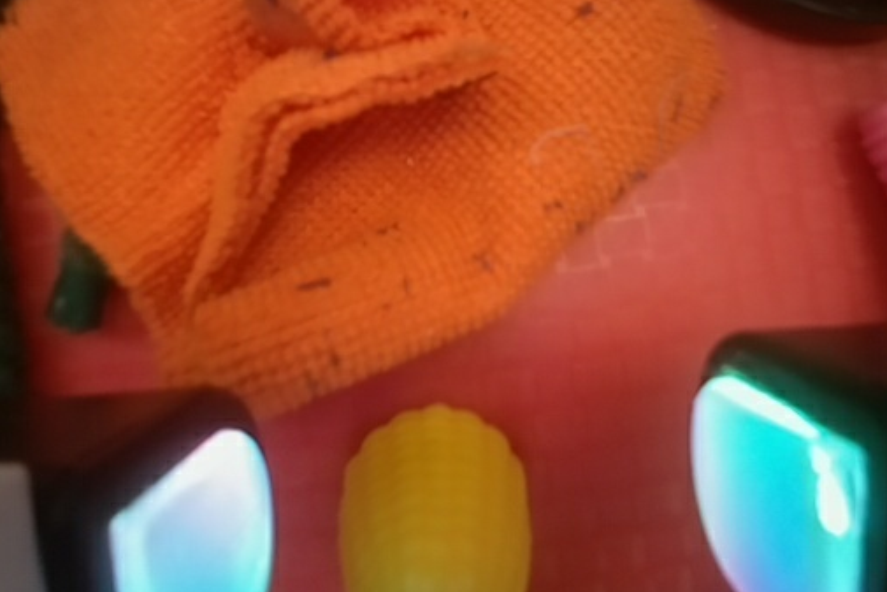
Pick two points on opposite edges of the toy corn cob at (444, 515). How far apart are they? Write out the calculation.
Actual size ≈ 3.0 cm
Endpoints: (339, 515), (529, 515)
Size in the image = 529 − 339 = 190 px
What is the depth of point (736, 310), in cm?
11.1
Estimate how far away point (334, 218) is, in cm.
8.5
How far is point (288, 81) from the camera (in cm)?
7.2
